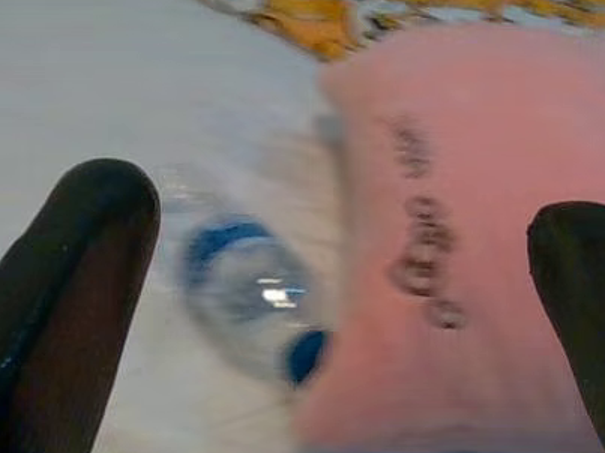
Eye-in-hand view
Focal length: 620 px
Measured side to side, is the bottle larger than 2 in?
Yep
What's the depth of the bottle in this frame? Reply in plain English.
Looking through the camera, the bottle is about 12.8 in away.
what is distance of the pink fabric to the camera
Reply in plain English.
Relative to the camera, the pink fabric sits at a depth of 12.5 in.
